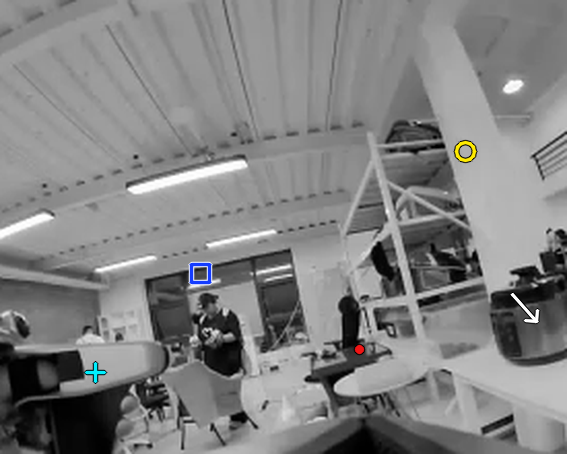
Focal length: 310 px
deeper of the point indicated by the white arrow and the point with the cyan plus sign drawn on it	the point indicated by the white arrow
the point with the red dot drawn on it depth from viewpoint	2.6 meters
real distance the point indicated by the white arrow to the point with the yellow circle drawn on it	1.1 meters
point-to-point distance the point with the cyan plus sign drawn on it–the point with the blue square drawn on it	5.8 meters
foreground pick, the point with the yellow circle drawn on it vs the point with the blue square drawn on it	the point with the yellow circle drawn on it
